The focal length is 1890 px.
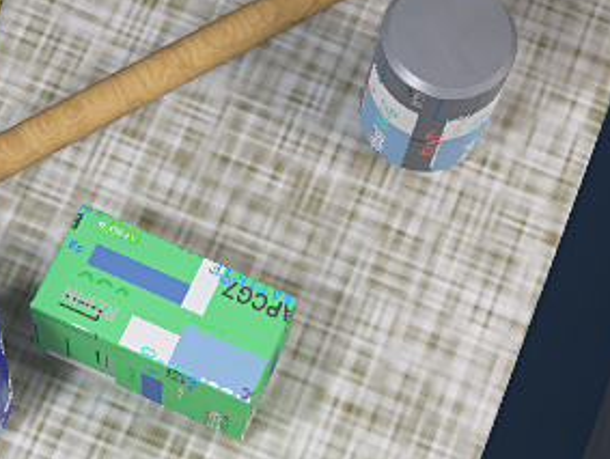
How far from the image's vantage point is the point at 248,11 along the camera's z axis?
1.101 meters

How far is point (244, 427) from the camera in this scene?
1.012m

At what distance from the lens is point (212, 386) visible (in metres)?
0.966

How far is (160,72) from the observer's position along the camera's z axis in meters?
1.083

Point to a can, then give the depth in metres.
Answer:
(436, 72), 1.002 metres

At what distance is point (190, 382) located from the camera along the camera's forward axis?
38.36 inches

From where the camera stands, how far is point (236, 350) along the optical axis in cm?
97.4

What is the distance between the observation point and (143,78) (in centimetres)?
108.0

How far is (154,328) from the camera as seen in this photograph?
974 mm
